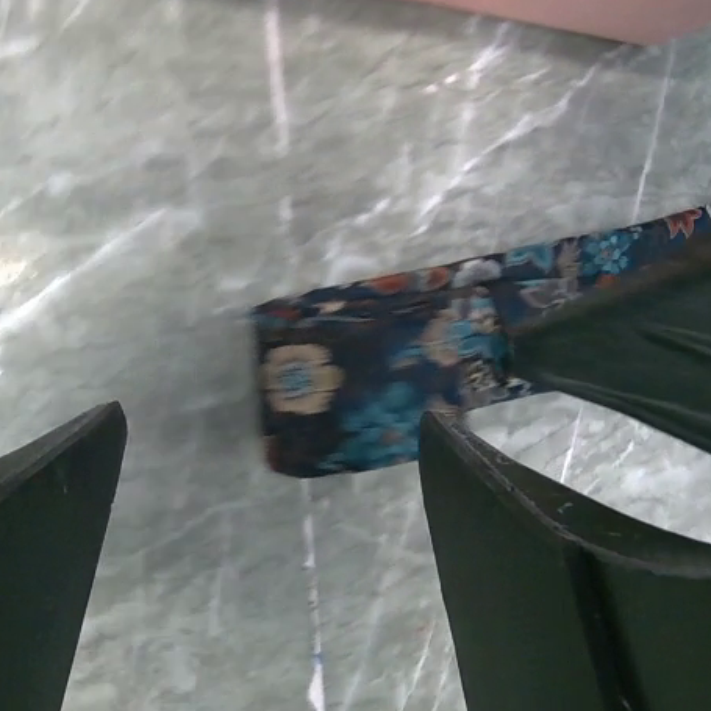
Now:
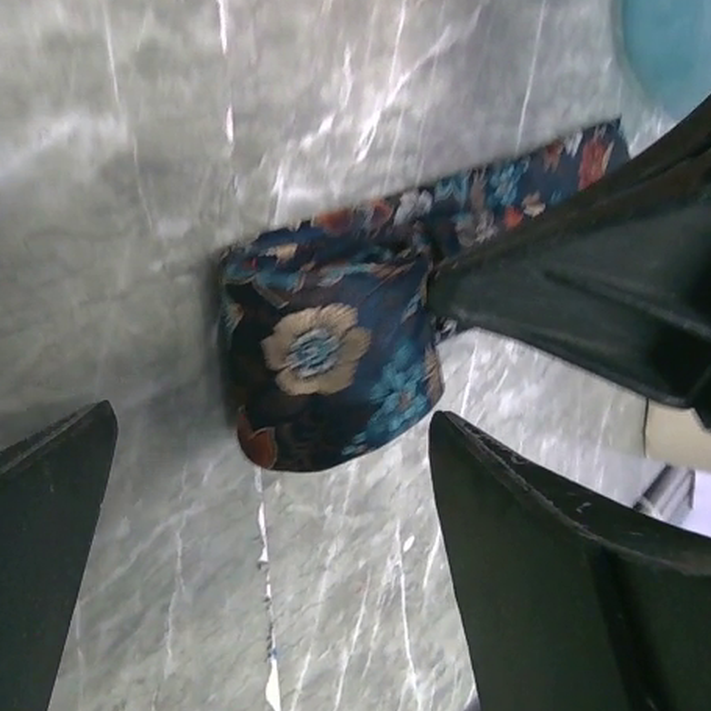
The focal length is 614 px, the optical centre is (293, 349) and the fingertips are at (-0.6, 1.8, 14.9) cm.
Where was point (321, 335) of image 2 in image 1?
[297, 367]
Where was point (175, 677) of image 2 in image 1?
[218, 641]
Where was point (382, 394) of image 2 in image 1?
[359, 425]
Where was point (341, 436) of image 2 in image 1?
[315, 452]
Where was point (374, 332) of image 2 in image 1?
[349, 371]
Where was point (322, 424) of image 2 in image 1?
[302, 438]
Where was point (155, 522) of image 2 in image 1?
[207, 505]
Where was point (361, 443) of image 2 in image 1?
[338, 462]
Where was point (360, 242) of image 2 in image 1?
[409, 301]
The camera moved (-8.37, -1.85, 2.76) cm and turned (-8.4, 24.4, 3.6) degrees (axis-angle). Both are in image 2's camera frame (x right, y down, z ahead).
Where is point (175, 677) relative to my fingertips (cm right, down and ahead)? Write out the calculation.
Same point in image 1: (218, 641)
Lens distortion: small
With the camera's turn undone = (218, 641) rotated by (8.4, -24.4, -3.6) degrees = (-48, 583)
Parallax in x = -48 - 175 = -223 px
Pixels from centre = -48 - 293 = -341 px
Depth = (focal length · move right - pixels from centre · move ahead) / parallax = (614 · (-8.37) - (-341) · 2.76) / (-223) = (-5139.18 - (-941.16)) / (-223) = -4198.02 / (-223) = 18.8 cm
Right of the camera ≈ -3.6 cm
Down from the camera ≈ 10.2 cm
From the fingertips = (right, down, depth) - fingertips = (-3.6, 10.2, 18.8) - (-0.6, 1.8, 14.9) = (-3.0, 8.4, 3.9) cm
Between the fingers? no
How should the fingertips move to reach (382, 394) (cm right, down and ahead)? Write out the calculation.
Same point in image 1: (359, 425)
Lens distortion: small
With the camera's turn undone = (359, 425) rotated by (8.4, -24.4, -3.6) degrees = (93, 339)
Parallax in x = 93 - 382 = -289 px
Pixels from centre = 93 - 293 = -200 px
Depth = (focal length · move right - pixels from centre · move ahead) / parallax = (614 · (-8.37) - (-200) · 2.76) / (-289) = (-5139.18 - (-552)) / (-289) = -4587.18 / (-289) = 15.9 cm
Right of the camera = (x - centre x) · depth / focal length = (382 - 293) · 15.9 / 614 = 2.3 cm
Down from the camera = (y - centre y) · depth / focal length = (394 - 349) · 15.9 / 614 = 1.2 cm
From the fingertips = (right, down, depth) - fingertips = (2.3, 1.2, 15.9) - (-0.6, 1.8, 14.9) = (2.9, -0.6, 1.0) cm
Between the fingers? maybe
